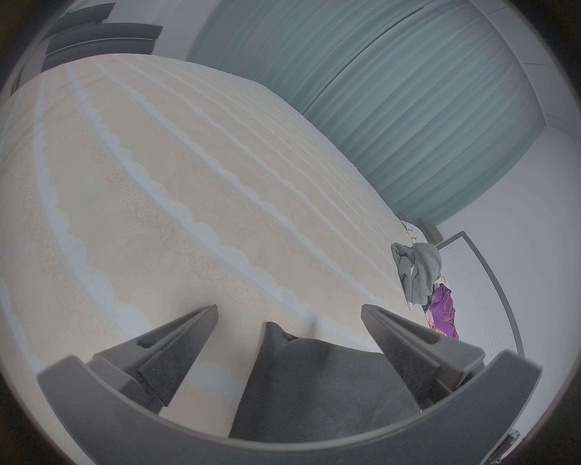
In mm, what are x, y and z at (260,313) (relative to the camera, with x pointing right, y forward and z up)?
(-22, 108, -60)

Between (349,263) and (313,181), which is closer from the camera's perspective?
(349,263)

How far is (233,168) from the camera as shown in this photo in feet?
0.573

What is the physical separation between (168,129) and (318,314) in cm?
26.8

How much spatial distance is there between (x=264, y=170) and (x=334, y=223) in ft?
0.466

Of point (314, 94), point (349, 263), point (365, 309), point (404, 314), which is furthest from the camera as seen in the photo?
point (314, 94)

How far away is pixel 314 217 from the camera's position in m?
0.230

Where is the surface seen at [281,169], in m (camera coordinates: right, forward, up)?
(-0.014, 0.248, 0.103)

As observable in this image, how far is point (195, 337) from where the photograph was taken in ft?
0.207

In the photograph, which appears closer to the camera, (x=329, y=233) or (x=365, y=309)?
(x=365, y=309)

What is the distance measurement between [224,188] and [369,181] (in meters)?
1.459

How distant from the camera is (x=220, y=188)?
147 mm

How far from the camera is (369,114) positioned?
977 mm

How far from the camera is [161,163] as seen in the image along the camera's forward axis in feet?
0.376

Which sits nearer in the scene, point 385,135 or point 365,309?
point 365,309

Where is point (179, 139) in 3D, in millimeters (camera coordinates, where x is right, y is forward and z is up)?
(-128, 143, 109)

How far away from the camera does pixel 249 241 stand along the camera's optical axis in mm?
137

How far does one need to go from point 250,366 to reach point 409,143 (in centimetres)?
158.0

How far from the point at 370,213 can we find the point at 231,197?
1.559ft

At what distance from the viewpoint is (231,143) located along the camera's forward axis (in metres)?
0.202

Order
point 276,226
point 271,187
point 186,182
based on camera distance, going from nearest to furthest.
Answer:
point 186,182, point 276,226, point 271,187

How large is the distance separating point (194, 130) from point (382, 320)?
27.3 cm

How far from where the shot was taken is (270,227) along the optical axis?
16.3 centimetres
